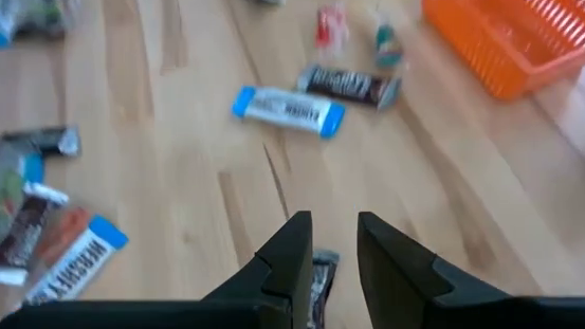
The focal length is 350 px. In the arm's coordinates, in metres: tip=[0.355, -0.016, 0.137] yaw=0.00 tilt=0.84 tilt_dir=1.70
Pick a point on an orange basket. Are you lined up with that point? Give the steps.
Orange basket: at (526, 31)
Where the gripper would land if lowered straight down: (353, 295)
Offset right in the picture ≈ 0.172 m
Offset up in the picture ≈ 0.230 m
Picture right, in the arm's axes = (cos(yaw), sin(yaw)) = (cos(0.00), sin(0.00)) = (1.000, 0.000)
Picture up, in the arm's axes = (-sin(yaw), cos(yaw)) = (0.000, 1.000)
Move = offset right · picture right + offset up · picture up = 0.172 · (1.000, 0.000) + 0.230 · (0.000, 1.000) = (0.172, 0.230) m
Target = tip + move = (0.355, -0.016) + (0.172, 0.230) = (0.527, 0.214) m
Length of the move = √(0.172² + 0.230²) = 0.287 m
Lined up (within 0.02 m)? 0.287 ≥ 0.02, so no
